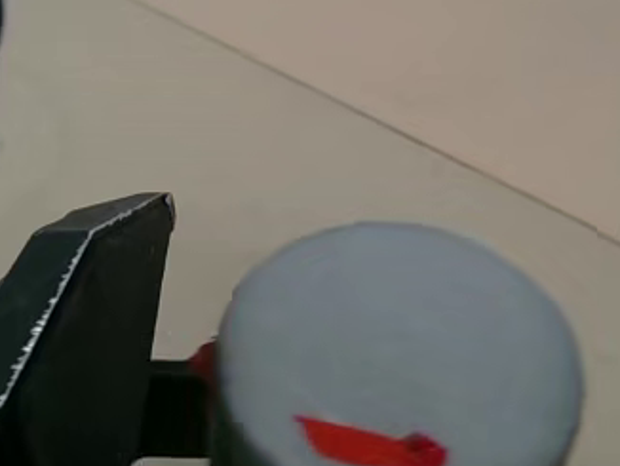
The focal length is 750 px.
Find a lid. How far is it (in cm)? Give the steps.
Location: (394, 406)
Edges: (215, 341), (572, 441)
Apparent size = √((572 - 215)² + (441 - 341)²) = 371 px
Real size ≈ 4.5 cm
Distance = focal length · real size / apparent size = 750 · 4.5 / 371 = 9.1 cm
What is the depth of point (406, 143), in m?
0.36
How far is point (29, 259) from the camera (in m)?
0.07
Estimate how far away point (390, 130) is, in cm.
37.3
